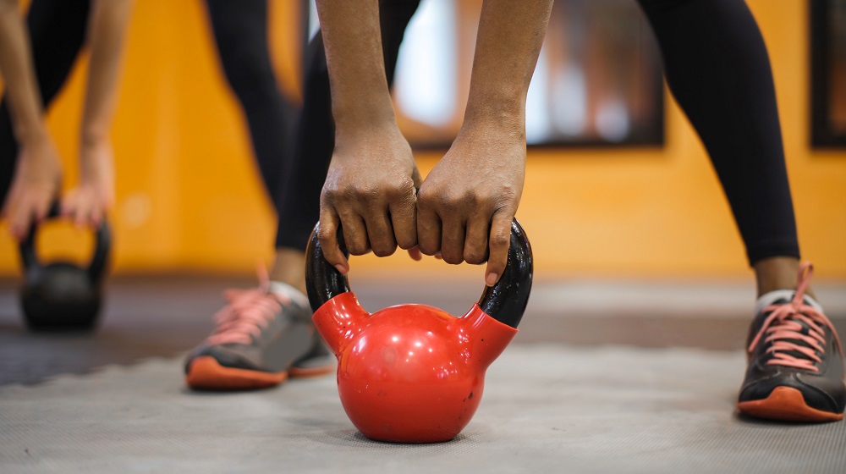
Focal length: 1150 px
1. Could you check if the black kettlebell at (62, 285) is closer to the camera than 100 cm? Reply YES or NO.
NO
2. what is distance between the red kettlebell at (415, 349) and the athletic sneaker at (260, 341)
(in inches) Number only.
13.5
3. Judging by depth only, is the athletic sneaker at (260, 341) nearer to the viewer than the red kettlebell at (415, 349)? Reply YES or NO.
NO
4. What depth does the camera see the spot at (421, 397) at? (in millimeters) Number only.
1071
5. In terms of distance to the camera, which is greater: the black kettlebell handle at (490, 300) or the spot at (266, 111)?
spot at (266, 111)
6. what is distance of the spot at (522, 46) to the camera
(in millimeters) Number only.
1083
